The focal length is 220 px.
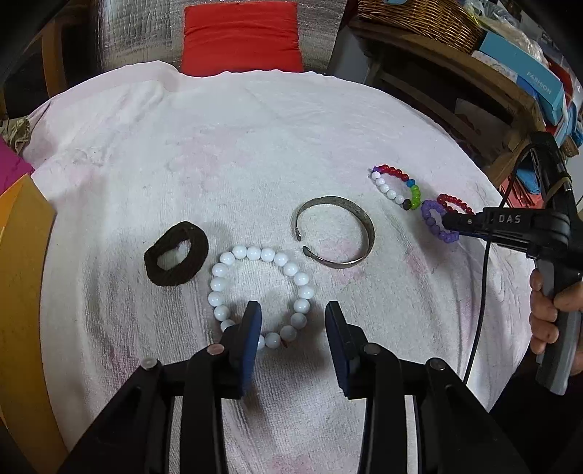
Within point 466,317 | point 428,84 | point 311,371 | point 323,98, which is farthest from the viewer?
point 428,84

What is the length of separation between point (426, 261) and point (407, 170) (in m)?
0.141

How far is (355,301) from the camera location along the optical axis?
142mm

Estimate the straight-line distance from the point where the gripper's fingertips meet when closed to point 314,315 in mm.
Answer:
16

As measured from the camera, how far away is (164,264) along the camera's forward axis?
133 millimetres

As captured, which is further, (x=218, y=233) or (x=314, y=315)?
(x=218, y=233)

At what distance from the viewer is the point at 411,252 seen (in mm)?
171

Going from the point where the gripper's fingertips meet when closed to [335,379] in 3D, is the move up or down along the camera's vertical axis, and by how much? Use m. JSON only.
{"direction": "down", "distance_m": 0.042}

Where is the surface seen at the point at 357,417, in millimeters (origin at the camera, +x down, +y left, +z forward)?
(102, -41, 104)

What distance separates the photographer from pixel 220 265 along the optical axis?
0.458ft

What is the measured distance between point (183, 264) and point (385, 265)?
0.466 feet

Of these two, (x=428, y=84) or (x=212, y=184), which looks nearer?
(x=212, y=184)

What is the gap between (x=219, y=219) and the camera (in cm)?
16.1

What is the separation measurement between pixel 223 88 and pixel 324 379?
47.0 centimetres

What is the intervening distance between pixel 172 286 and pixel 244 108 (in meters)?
0.271

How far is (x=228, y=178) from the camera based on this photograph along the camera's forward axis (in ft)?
0.601

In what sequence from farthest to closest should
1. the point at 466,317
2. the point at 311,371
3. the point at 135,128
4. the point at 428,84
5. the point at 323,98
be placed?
the point at 428,84, the point at 323,98, the point at 135,128, the point at 466,317, the point at 311,371

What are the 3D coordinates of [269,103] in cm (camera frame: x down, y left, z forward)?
(-22.9, 3.4, 29.3)

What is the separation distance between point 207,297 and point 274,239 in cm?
6.1

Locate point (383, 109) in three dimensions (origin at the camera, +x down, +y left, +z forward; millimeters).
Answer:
(-304, -202, 385)

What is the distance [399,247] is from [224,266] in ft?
0.453

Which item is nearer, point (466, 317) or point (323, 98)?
point (466, 317)

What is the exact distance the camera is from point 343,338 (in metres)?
0.085

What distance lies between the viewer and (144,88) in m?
0.287

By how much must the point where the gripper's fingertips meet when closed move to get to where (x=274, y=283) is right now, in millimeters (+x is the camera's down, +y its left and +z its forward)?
(-14, 10, 10)

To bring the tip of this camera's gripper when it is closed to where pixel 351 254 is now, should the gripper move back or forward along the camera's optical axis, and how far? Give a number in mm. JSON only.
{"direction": "forward", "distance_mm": 30}

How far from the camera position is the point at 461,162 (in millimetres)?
337
